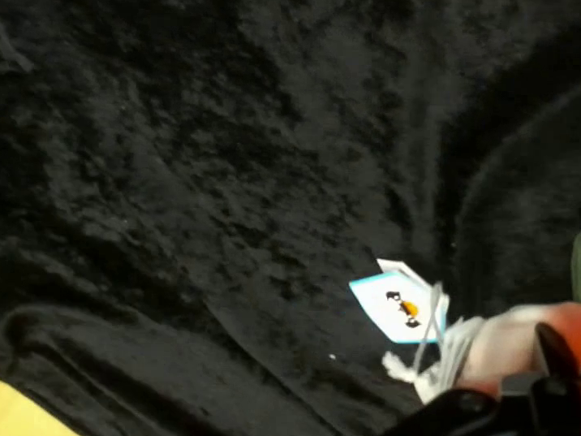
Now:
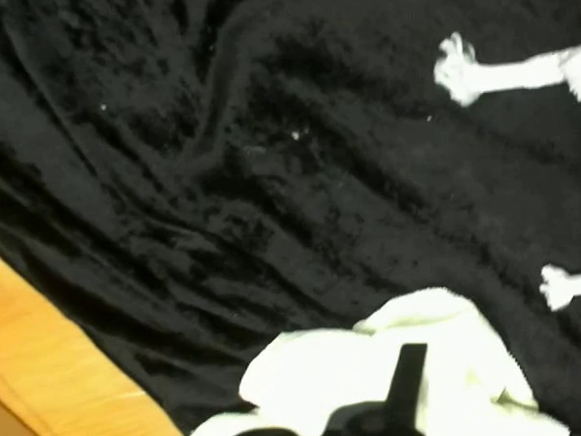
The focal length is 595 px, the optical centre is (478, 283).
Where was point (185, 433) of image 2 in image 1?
out of view
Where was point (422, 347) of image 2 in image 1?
moved
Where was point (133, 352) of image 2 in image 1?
out of view
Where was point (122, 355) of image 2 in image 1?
out of view
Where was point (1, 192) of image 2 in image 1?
out of view
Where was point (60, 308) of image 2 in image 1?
out of view
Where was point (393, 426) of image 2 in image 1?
on the gripper
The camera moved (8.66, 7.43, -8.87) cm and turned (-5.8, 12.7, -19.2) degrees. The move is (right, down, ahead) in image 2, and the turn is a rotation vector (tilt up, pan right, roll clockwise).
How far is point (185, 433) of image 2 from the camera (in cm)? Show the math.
Match in image 1: out of view, so can't triangulate
Estimated depth ≈ 44.3 cm
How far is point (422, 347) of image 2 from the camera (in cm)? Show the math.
Match in image 1: it moved, so can't triangulate
Estimated depth ≈ 15.3 cm
